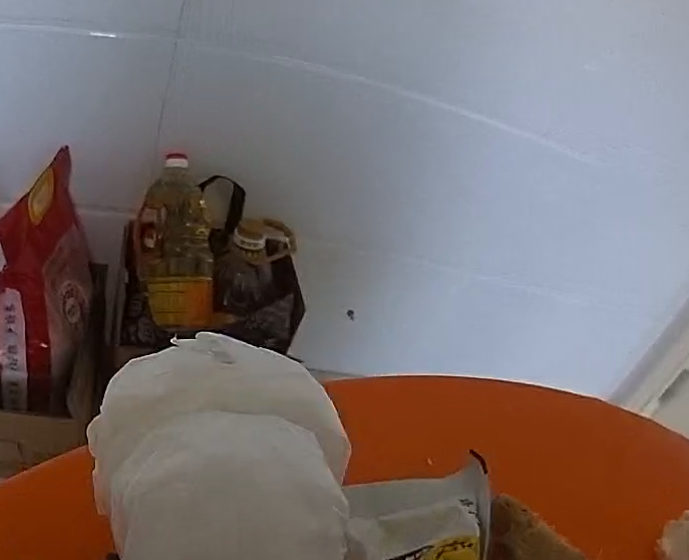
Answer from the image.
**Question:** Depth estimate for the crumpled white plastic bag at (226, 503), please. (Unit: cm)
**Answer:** 8.3 centimeters.

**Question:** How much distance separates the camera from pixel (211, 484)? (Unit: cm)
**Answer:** 8.4 centimeters.

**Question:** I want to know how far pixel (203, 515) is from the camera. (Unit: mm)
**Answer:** 82 millimeters.

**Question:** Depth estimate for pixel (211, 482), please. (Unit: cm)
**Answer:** 8.4 centimeters.

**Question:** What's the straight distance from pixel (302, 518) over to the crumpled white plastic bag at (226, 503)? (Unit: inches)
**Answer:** 0.5 inches.

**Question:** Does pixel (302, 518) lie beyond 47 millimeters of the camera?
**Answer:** Yes.

